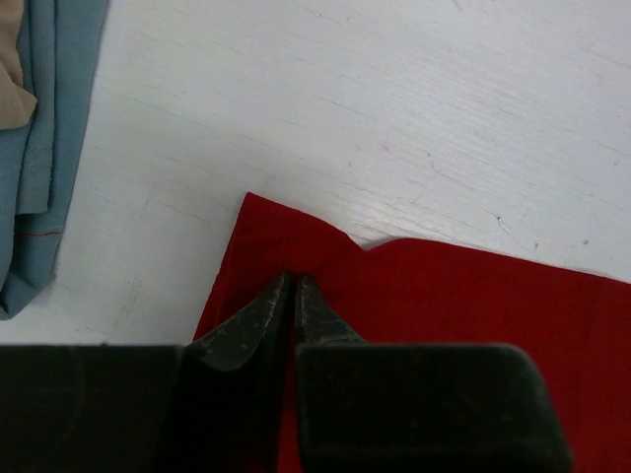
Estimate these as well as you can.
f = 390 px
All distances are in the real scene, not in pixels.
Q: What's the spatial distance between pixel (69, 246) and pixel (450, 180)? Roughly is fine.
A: 15 cm
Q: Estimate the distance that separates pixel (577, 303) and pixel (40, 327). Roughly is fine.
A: 21 cm
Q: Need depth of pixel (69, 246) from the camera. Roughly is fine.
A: 15 cm
